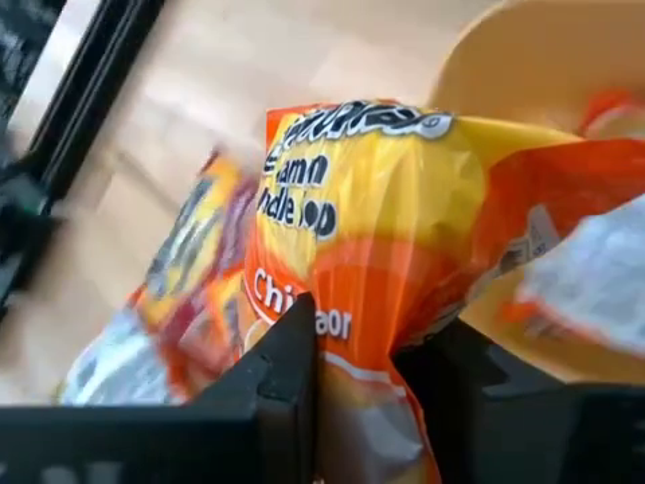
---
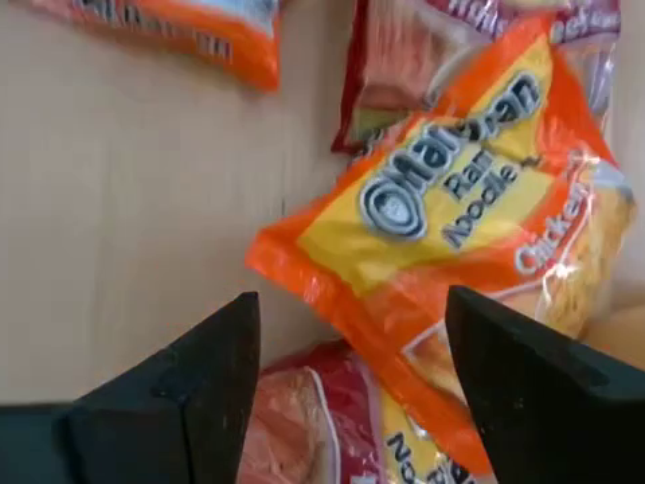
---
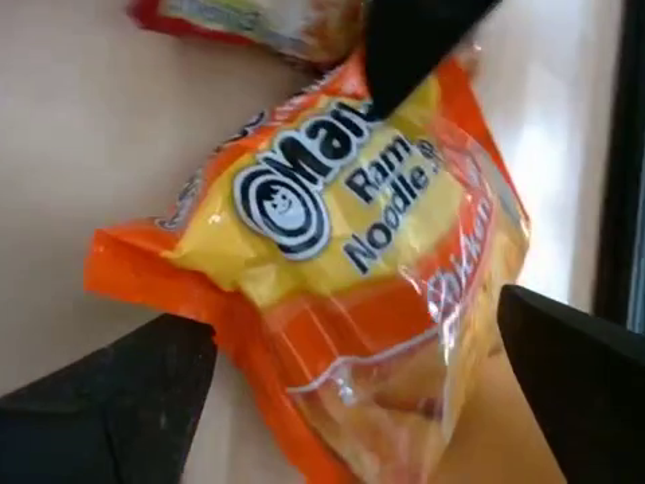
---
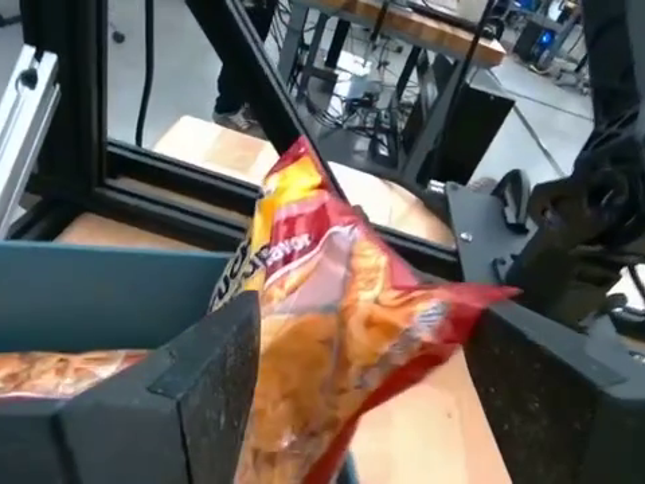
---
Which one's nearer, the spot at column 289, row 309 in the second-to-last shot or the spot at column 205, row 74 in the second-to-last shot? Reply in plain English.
Comparing the spot at column 289, row 309 in the second-to-last shot with the spot at column 205, row 74 in the second-to-last shot, the nearer to the camera is the spot at column 289, row 309 in the second-to-last shot.
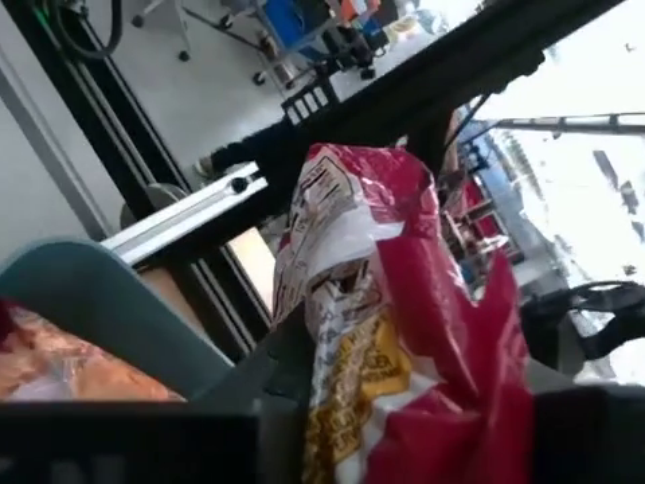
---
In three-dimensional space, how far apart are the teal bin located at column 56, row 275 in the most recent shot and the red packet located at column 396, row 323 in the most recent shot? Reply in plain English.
The Euclidean distance from the teal bin located at column 56, row 275 in the most recent shot to the red packet located at column 396, row 323 in the most recent shot measures 15.5 cm.
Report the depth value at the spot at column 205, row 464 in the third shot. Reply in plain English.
The camera depth at the spot at column 205, row 464 in the third shot is 12.6 cm.
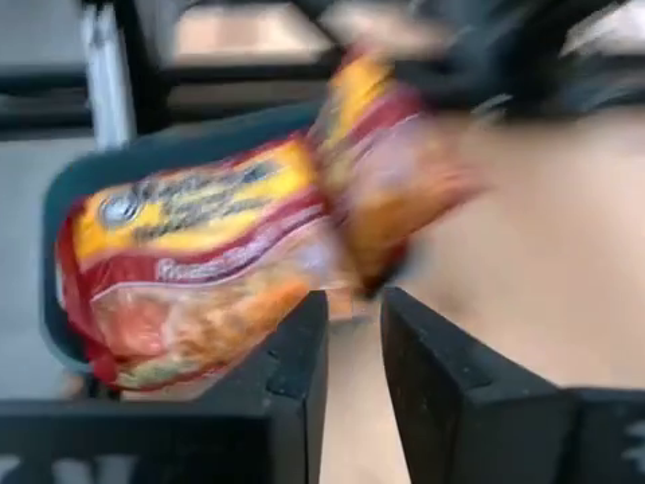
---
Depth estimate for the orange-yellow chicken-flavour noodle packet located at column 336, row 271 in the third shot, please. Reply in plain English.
The distance between the lens and the orange-yellow chicken-flavour noodle packet located at column 336, row 271 in the third shot is 9.7 cm.
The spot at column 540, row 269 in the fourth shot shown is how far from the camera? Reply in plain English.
The estimated depth of the spot at column 540, row 269 in the fourth shot shown from the camera is 30.5 cm.
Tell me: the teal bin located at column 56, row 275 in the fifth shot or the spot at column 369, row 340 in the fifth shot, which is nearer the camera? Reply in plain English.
Weighing the teal bin located at column 56, row 275 in the fifth shot against the spot at column 369, row 340 in the fifth shot for camera distance, the nearer is the spot at column 369, row 340 in the fifth shot.
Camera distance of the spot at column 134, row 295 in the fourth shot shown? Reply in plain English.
The distance between the lens and the spot at column 134, row 295 in the fourth shot shown is 19.4 cm.
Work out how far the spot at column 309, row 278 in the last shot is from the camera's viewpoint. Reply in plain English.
From where the picture was taken, the spot at column 309, row 278 in the last shot is about 21.8 cm away.
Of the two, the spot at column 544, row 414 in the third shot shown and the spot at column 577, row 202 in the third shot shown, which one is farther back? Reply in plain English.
Between the spot at column 577, row 202 in the third shot shown and the spot at column 544, row 414 in the third shot shown, the one that lies farther from the camera is the spot at column 577, row 202 in the third shot shown.
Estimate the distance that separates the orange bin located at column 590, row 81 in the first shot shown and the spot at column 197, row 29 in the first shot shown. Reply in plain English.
The straight-line distance between the orange bin located at column 590, row 81 in the first shot shown and the spot at column 197, row 29 in the first shot shown is 34.1 cm.
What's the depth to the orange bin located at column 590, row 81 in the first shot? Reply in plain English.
As far as I can tell, the orange bin located at column 590, row 81 in the first shot is 19.4 cm from the camera.
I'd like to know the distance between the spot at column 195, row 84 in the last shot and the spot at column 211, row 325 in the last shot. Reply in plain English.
The spot at column 195, row 84 in the last shot and the spot at column 211, row 325 in the last shot are 28.2 cm apart.
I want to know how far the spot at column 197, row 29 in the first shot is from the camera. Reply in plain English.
Relative to the camera, the spot at column 197, row 29 in the first shot sits at a depth of 40.2 cm.
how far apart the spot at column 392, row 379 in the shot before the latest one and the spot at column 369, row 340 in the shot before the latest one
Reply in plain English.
The direct distance between the spot at column 392, row 379 in the shot before the latest one and the spot at column 369, row 340 in the shot before the latest one works out to 0.7 cm.
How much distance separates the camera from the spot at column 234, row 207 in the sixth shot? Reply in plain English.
In camera coordinates, the spot at column 234, row 207 in the sixth shot has a depth of 22.9 cm.
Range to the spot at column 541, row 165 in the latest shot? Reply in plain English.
Measured from the camera, the spot at column 541, row 165 in the latest shot is 37.3 cm away.
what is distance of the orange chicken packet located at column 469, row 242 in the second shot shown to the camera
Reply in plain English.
The camera sees the orange chicken packet located at column 469, row 242 in the second shot shown at a depth of 14.3 cm.
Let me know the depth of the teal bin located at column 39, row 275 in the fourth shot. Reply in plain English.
As far as I can tell, the teal bin located at column 39, row 275 in the fourth shot is 17.6 cm from the camera.
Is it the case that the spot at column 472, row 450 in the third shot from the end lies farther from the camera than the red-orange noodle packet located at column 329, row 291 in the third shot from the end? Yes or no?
Yes
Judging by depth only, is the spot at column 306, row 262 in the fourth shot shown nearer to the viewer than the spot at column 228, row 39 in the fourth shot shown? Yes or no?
Yes
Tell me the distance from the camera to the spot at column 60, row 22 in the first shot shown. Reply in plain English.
Seen from the camera, the spot at column 60, row 22 in the first shot shown lies at a depth of 52.5 cm.
